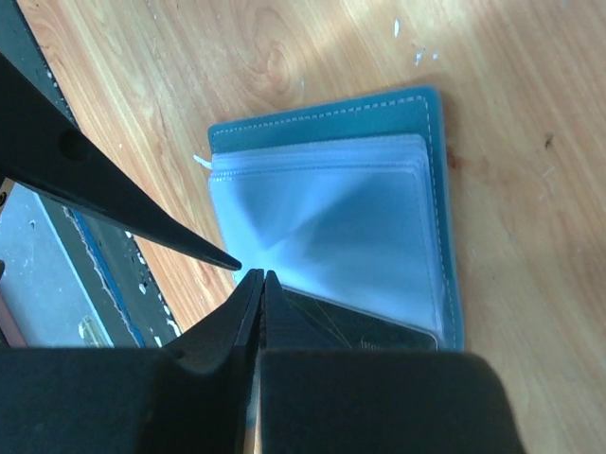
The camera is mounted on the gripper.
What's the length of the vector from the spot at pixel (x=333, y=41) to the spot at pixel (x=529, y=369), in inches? 4.7 inches
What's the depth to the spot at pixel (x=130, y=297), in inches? 11.7 inches
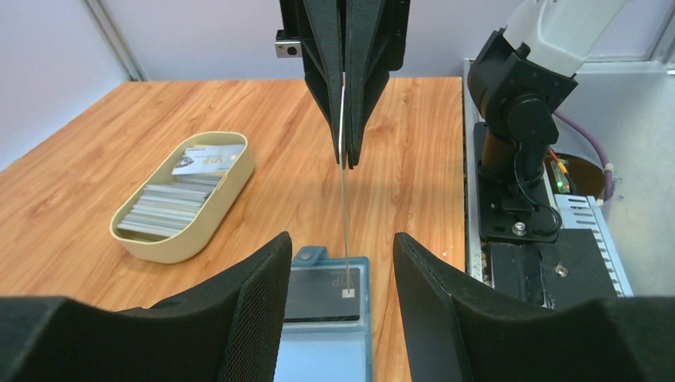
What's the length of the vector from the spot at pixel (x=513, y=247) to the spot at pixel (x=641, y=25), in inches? 18.3 inches
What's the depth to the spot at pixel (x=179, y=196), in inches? 15.1 inches
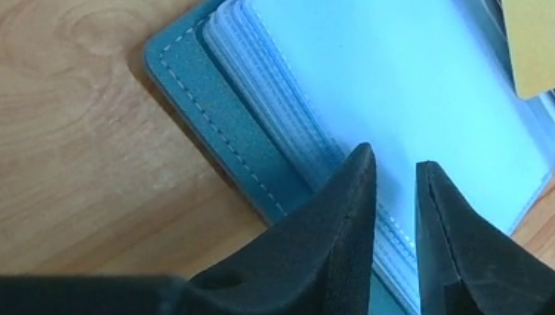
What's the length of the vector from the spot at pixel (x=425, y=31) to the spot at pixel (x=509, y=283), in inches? 3.8 inches
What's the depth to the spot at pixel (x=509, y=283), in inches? 3.0 inches
